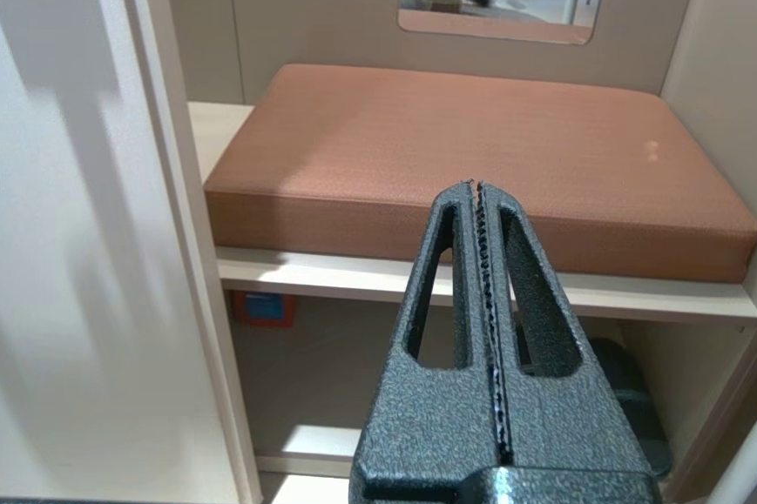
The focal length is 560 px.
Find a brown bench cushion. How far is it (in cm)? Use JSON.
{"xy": [487, 151], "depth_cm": 76.9}
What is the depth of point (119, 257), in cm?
53.0
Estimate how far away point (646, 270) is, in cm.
69.9
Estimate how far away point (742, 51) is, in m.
0.758
